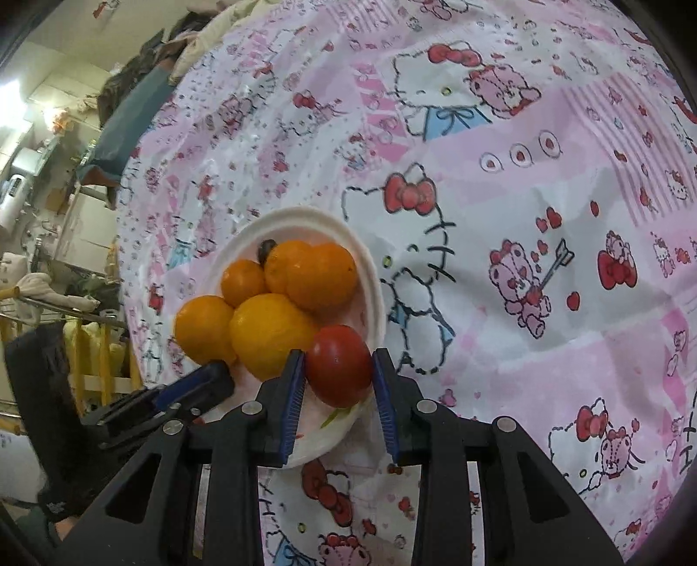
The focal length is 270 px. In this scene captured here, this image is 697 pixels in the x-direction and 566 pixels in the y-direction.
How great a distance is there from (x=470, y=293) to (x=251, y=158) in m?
0.242

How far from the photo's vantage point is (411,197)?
0.156m

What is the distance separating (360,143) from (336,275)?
0.120 metres

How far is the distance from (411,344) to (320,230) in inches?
3.84

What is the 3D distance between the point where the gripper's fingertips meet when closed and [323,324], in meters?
0.037

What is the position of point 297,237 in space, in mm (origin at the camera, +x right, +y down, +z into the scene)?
(-30, -39, 199)

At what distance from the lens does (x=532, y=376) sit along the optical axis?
0.348 feet

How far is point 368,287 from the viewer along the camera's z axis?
0.487 ft

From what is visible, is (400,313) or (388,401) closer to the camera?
(388,401)

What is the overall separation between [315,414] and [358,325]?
67 mm

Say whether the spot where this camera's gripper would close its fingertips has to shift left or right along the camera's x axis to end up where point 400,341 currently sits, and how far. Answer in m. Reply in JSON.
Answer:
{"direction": "right", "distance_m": 0.034}

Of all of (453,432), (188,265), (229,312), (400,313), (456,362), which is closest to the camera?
(453,432)

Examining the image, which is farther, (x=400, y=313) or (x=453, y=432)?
(x=400, y=313)

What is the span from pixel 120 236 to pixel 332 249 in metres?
0.462

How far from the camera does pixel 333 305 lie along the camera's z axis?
15.1 cm

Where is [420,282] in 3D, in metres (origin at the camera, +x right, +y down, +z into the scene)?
(0.046, -0.004, 0.146)

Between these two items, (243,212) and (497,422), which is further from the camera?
(243,212)

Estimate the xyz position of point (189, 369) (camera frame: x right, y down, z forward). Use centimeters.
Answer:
(-15.8, 8.5, 24.7)

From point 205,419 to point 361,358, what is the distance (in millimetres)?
166

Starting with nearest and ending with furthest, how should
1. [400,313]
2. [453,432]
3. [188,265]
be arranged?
[453,432], [400,313], [188,265]

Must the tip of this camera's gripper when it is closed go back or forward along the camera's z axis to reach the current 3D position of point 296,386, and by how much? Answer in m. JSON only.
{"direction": "back", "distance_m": 0.034}

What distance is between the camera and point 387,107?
186 mm

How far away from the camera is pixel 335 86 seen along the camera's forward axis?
224 mm

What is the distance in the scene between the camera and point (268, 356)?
0.141 metres

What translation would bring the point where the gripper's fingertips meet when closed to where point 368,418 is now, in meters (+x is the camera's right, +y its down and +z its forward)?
(0.017, 0.038, 0.014)

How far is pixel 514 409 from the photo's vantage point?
0.348ft

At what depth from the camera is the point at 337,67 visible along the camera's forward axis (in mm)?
219
